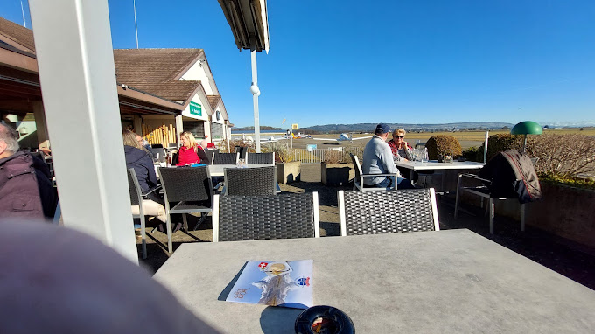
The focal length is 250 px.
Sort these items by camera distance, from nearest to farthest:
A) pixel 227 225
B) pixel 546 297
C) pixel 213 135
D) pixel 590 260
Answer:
pixel 546 297 < pixel 227 225 < pixel 590 260 < pixel 213 135

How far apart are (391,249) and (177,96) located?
10285 mm

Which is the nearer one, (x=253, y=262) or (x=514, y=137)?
(x=253, y=262)

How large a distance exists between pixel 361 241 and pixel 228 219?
88 centimetres

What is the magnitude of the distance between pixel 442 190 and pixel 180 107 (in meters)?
8.24

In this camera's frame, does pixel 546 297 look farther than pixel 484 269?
No

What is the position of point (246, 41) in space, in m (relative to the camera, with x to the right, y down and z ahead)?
(-0.87, -2.12, 4.26)

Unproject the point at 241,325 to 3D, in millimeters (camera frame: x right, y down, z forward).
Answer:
(-180, 506, 801)

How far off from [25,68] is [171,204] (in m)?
2.63

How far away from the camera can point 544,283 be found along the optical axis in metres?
0.98

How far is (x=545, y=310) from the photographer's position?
0.84 meters

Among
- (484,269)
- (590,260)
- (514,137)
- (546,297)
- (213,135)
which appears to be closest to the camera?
(546,297)

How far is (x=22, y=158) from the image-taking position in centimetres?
177

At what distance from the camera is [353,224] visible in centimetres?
175

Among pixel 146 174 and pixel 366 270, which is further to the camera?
pixel 146 174

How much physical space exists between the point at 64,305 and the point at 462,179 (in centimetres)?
601

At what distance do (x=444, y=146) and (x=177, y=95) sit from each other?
943 cm

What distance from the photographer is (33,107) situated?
7.78 metres

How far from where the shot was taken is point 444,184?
5.41 metres

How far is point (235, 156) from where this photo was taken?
5496 millimetres

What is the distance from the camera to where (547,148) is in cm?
433

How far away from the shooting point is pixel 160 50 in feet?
49.6

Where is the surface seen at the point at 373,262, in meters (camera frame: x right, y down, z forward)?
(0.35, 0.44, 1.16)
